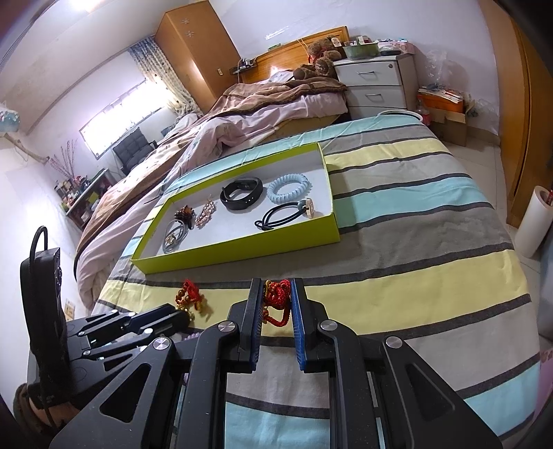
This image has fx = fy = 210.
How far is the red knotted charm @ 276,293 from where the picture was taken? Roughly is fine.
12 cm
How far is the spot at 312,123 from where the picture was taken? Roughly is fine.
102 cm
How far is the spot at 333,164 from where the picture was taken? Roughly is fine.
27 cm
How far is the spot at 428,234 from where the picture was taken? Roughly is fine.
14 cm
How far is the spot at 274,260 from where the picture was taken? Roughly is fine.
20 cm
